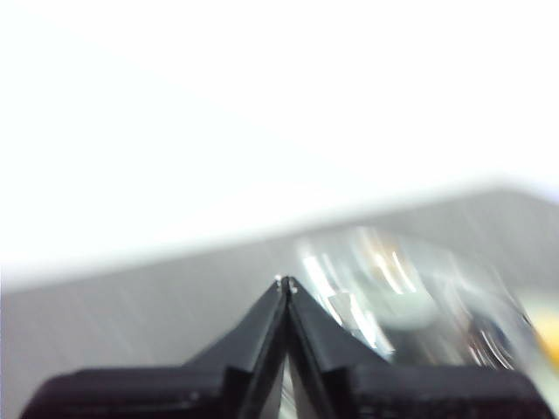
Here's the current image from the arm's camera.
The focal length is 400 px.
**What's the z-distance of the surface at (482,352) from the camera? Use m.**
0.353 m.

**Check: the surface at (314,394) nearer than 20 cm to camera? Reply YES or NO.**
YES.

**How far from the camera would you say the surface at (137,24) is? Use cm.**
68.8 cm.

